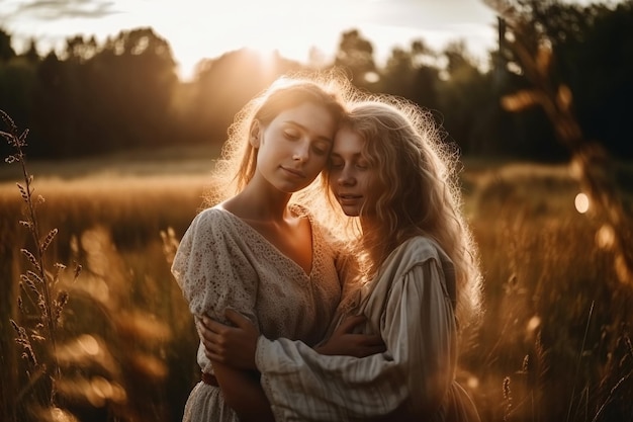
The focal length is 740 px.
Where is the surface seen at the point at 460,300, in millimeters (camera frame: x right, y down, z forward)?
(491, 303, 2516)

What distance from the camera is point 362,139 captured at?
98.7 inches

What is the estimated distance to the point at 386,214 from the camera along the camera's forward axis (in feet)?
8.14

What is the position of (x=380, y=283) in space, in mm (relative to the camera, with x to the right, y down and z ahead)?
(202, 229, 2322)

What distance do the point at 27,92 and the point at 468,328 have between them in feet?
26.8

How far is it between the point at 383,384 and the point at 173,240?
1.51 meters

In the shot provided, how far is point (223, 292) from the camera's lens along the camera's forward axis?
226 cm

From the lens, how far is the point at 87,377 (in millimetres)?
3281

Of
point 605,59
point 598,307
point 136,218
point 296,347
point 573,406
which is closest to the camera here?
point 296,347

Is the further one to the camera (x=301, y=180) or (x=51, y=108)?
(x=51, y=108)

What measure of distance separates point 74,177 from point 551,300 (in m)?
6.13

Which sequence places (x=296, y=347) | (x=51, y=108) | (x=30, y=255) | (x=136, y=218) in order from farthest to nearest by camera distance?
(x=51, y=108) → (x=136, y=218) → (x=296, y=347) → (x=30, y=255)

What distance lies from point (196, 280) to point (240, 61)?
1129cm

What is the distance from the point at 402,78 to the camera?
20.9 m

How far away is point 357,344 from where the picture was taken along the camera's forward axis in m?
2.27

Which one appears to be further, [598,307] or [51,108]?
[51,108]

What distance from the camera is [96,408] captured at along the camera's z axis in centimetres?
338

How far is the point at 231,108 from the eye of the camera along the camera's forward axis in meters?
15.1

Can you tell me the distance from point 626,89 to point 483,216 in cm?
1180

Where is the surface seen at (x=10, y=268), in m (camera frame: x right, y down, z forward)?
(-1.56, 0.29, 3.78)

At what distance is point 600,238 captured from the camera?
733 millimetres

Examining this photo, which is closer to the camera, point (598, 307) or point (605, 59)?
point (598, 307)

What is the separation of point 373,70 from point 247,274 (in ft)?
59.9
